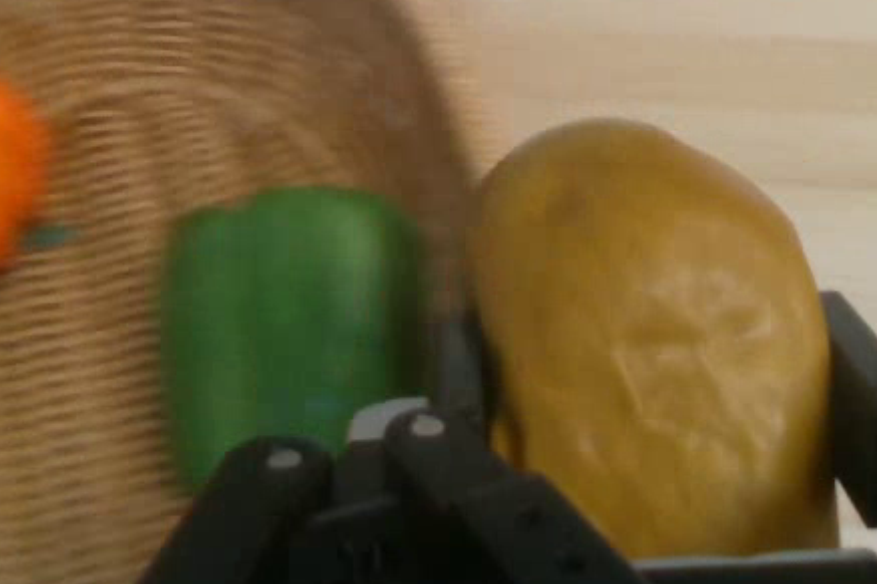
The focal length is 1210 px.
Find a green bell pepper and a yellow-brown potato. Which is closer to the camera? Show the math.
Green bell pepper: pixel (291, 314), depth ≈ 30.6 cm
Yellow-brown potato: pixel (653, 332), depth ≈ 15.5 cm
Compare the depths: 15.5 < 30.6
Answer: yellow-brown potato
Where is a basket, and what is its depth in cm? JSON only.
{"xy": [79, 526], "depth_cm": 35.4}
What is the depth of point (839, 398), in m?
0.159
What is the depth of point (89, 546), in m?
0.351
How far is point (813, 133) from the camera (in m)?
0.361
